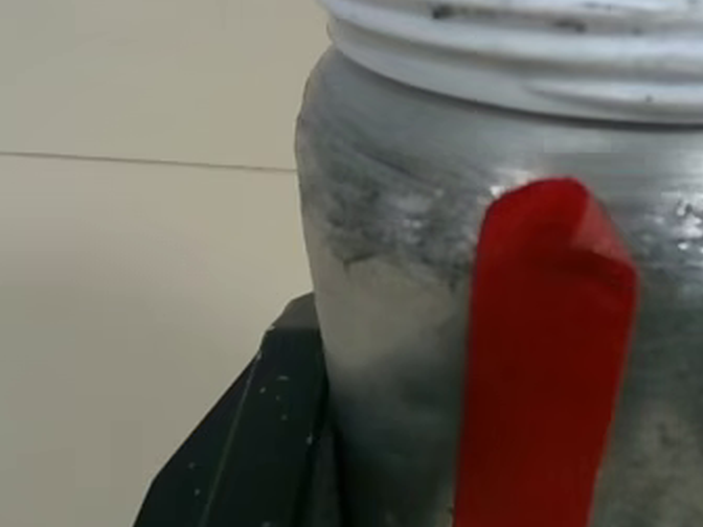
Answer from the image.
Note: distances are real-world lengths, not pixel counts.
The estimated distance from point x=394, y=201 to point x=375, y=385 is 14 millimetres.
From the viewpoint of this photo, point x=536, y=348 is 54 millimetres away.
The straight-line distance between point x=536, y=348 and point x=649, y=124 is 17 millimetres.
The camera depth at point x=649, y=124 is 52 millimetres.
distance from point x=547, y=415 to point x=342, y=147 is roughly 24 millimetres
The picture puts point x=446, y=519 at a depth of 62 millimetres.
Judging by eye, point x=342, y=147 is 61 millimetres from the camera.
